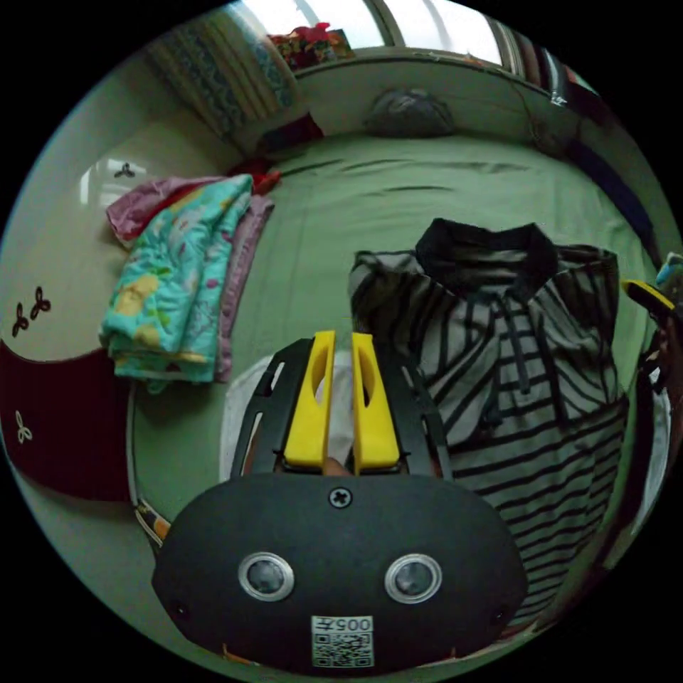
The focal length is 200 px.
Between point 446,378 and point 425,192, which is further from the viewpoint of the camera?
point 425,192

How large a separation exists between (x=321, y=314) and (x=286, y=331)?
85 mm

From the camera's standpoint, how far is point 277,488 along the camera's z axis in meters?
0.049

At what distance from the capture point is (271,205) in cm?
61.2

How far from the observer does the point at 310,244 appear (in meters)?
0.496

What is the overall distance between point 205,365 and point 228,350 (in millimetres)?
76

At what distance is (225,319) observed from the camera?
460 mm

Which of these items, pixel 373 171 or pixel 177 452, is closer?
pixel 177 452

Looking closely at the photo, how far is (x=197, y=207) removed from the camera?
1.281 ft

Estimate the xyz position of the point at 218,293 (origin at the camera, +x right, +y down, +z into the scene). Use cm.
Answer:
(-29.5, -12.7, 40.3)

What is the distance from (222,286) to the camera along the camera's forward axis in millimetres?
419

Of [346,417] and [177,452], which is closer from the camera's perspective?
[346,417]

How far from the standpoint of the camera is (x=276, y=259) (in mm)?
516

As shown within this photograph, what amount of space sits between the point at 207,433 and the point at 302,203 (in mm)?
767

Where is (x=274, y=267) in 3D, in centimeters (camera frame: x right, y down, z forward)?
(-19.3, -22.0, 50.5)

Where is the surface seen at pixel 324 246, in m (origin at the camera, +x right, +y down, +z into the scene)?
(-0.051, -0.262, 0.478)

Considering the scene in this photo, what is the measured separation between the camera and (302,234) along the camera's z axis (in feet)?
1.714

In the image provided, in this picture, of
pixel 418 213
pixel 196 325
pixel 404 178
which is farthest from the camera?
pixel 404 178

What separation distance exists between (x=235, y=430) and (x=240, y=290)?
37.2 centimetres

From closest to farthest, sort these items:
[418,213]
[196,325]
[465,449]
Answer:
[465,449] < [196,325] < [418,213]

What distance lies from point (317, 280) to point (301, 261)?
3.64 inches

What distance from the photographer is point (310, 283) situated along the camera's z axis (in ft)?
1.468

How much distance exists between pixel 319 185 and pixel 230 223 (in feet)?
1.276
